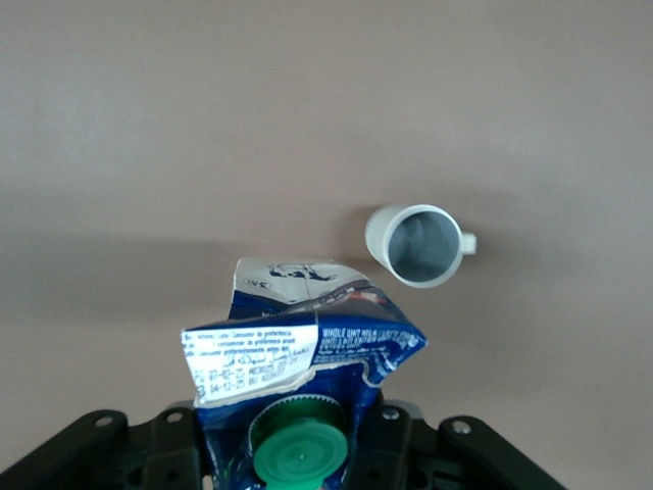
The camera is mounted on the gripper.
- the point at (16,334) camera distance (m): 0.443
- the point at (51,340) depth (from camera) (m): 0.449
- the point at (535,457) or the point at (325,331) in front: point at (325,331)
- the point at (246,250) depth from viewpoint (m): 0.462
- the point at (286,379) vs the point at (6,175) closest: point at (286,379)
